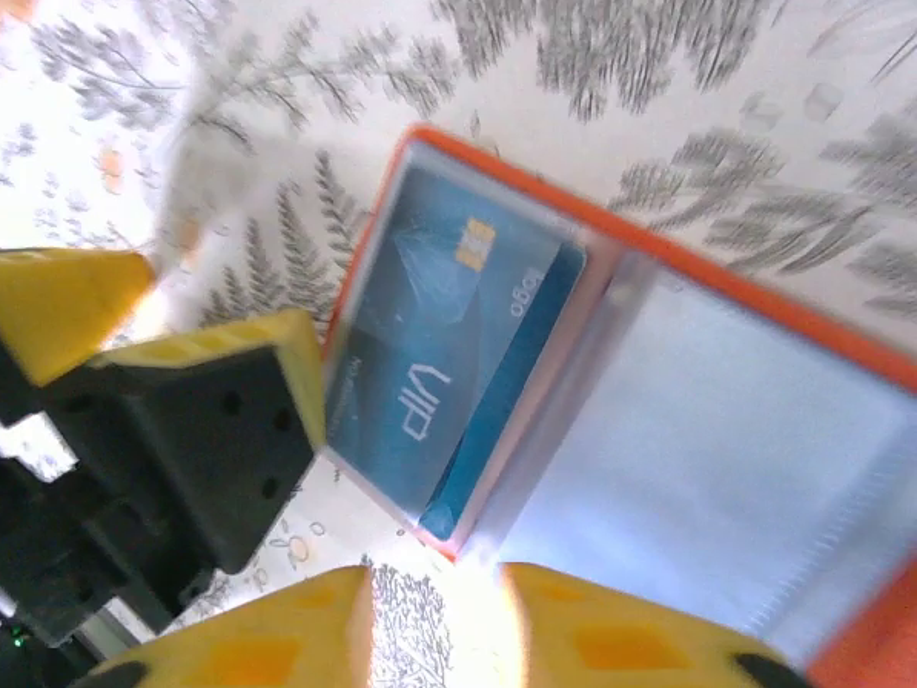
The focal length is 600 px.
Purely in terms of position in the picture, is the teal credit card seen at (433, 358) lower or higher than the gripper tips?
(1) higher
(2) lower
(1)
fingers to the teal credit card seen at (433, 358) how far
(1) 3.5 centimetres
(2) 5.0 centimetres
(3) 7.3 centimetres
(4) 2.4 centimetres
(3)
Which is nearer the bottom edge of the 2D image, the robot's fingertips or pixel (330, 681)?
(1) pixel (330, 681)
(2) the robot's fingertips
(1)
